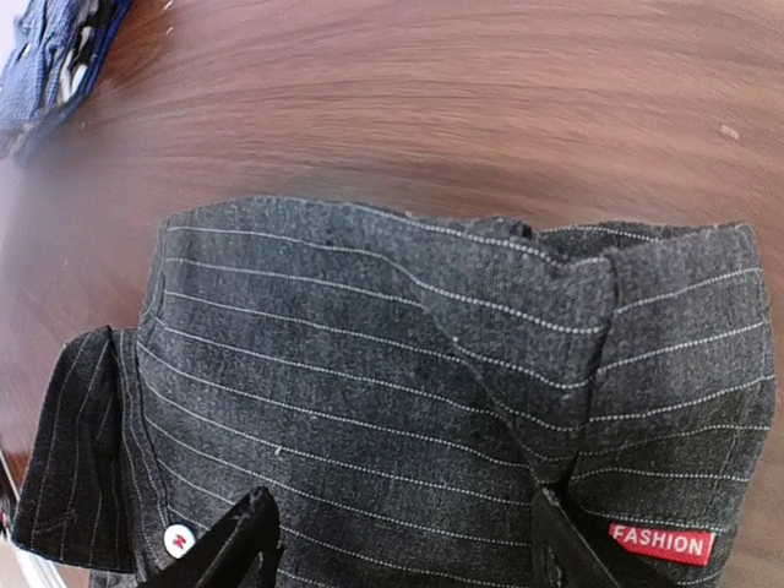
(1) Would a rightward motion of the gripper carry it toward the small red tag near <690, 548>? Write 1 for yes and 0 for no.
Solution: 1
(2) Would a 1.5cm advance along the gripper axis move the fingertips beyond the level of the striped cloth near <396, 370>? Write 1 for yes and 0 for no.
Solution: 0
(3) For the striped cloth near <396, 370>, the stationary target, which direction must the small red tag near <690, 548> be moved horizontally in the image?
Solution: Left.
